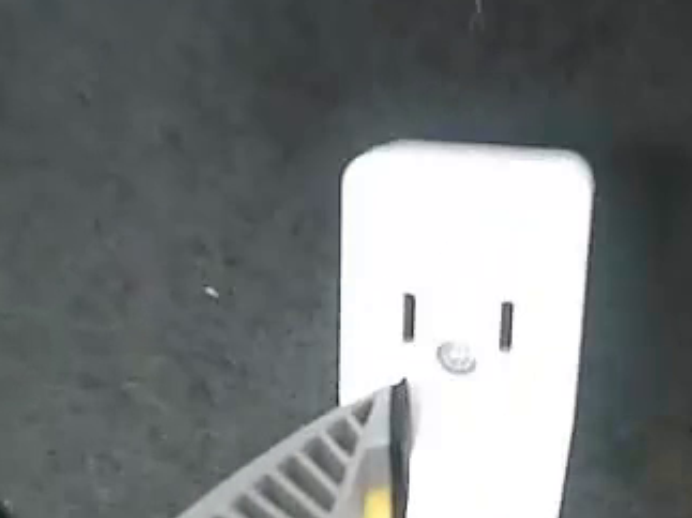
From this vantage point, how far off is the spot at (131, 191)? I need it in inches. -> About 6 in from the camera.
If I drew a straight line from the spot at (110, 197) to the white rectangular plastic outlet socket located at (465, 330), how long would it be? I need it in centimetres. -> About 6 cm, straight-line.
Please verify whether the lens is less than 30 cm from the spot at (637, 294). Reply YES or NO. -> YES
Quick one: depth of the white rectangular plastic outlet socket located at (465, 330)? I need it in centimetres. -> Somewhere near 12 cm.
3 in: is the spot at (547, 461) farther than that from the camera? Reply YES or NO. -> YES
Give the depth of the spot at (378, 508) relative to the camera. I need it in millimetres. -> Close to 111 mm.
